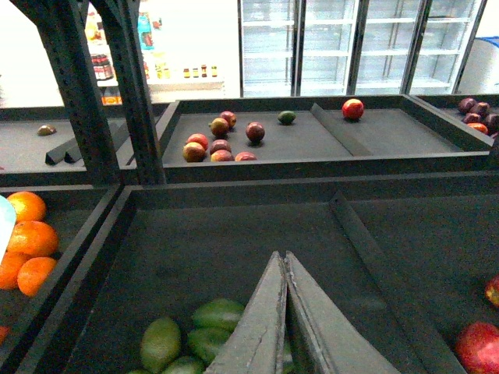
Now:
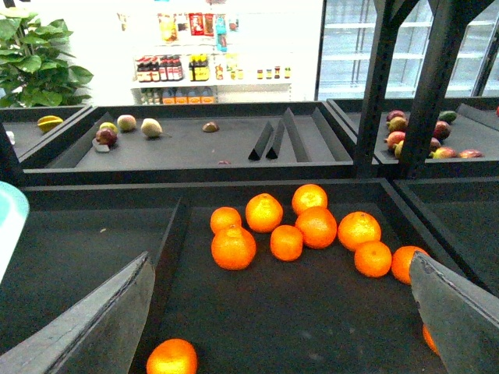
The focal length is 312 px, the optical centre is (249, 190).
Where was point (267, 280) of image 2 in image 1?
hidden
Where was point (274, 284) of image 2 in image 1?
hidden
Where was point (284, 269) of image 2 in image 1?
hidden
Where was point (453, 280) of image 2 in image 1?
on the gripper
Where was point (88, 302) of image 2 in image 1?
on the gripper
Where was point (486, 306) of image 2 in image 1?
on the gripper
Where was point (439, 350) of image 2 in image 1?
on the gripper
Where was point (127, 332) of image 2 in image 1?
on the gripper
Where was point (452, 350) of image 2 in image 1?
on the gripper
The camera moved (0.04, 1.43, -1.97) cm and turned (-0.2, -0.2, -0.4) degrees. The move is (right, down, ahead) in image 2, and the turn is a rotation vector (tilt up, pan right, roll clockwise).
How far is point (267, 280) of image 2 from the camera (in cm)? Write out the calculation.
Same point in image 1: hidden, so can't triangulate
Depth by eye ≈ 65.6 cm
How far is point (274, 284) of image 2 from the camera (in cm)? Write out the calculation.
Same point in image 1: hidden, so can't triangulate
Depth by eye ≈ 64.8 cm
